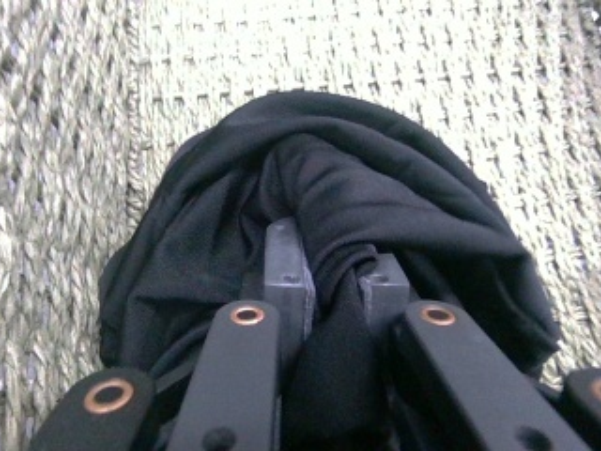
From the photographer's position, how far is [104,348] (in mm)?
124

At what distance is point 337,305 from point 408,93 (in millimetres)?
158

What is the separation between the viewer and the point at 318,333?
0.269ft

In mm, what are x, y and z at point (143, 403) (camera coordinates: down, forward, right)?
(24, 55, -22)

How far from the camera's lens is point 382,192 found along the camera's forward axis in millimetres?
101

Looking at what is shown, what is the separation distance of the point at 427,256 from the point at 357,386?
3.8 centimetres

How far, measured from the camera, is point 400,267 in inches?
3.49

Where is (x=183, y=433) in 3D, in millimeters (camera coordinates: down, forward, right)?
(25, 48, -14)

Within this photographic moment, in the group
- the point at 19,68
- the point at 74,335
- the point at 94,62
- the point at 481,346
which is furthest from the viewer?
the point at 94,62

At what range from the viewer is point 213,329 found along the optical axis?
0.224 ft

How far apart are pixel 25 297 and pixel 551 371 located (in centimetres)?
19.3

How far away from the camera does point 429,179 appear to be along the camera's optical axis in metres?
0.11

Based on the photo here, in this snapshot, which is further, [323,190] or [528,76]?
[528,76]

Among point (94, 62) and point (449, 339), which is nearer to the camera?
point (449, 339)

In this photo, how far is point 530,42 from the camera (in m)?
0.22

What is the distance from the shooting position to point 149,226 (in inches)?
5.00

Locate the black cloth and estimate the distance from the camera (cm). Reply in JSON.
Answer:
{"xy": [376, 188], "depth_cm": 10.2}
